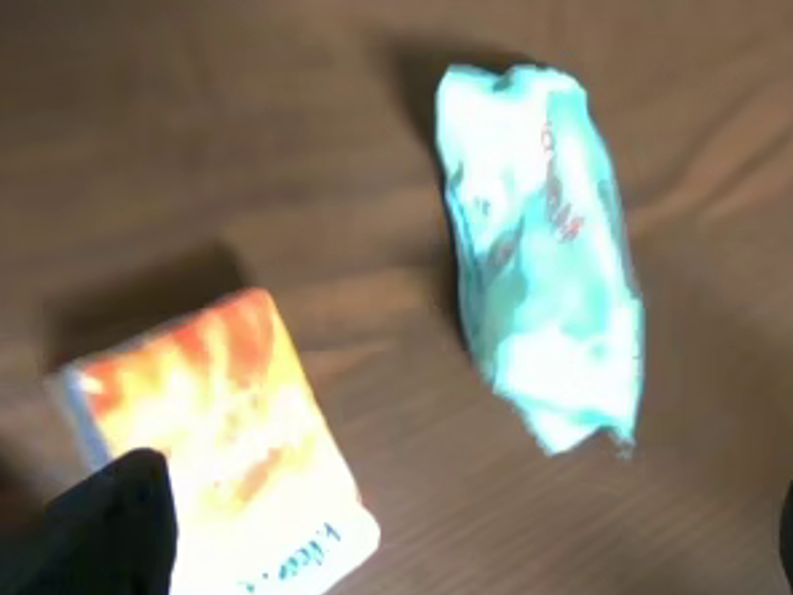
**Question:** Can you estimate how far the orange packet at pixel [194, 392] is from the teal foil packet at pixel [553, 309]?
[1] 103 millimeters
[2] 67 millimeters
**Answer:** 1

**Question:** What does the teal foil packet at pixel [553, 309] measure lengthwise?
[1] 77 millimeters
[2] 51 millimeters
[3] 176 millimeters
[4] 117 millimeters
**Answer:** 4

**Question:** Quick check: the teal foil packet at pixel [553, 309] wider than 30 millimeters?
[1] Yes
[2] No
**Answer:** 1

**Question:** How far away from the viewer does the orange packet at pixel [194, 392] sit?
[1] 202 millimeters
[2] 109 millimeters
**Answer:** 1

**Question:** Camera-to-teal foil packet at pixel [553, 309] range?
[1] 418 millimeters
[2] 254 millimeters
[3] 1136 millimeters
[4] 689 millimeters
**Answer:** 2

